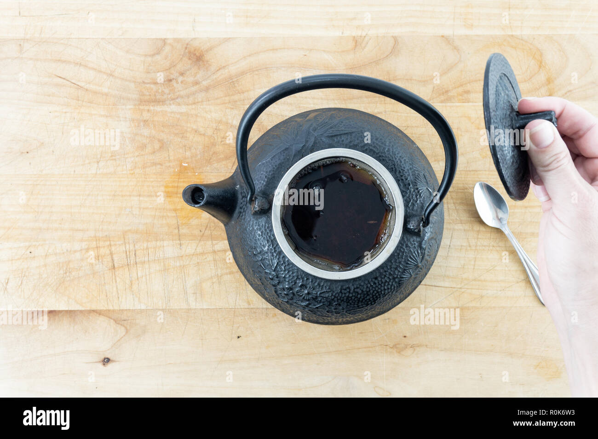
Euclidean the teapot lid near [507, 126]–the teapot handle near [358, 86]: 12.8 cm
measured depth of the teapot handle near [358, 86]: 29.0 cm
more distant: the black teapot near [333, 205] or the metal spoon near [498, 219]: The metal spoon
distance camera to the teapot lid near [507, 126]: 34.7 cm
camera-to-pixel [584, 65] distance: 48.3 cm
